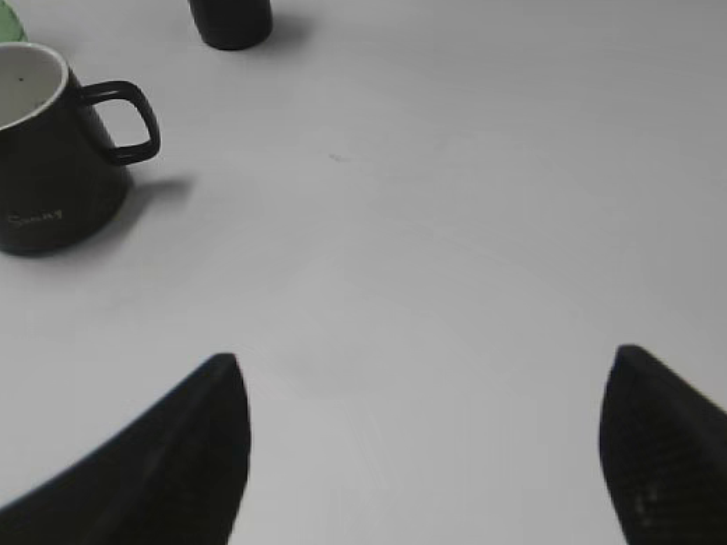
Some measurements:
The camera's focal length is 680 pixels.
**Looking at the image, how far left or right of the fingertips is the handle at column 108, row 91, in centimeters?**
left: 17.1 cm

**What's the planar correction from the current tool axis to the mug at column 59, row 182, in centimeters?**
left: 19.2 cm, down: 4.0 cm

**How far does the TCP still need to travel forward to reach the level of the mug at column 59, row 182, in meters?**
roughly 0.259 m

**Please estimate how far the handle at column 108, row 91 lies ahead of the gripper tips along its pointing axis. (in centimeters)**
roughly 29.0 cm

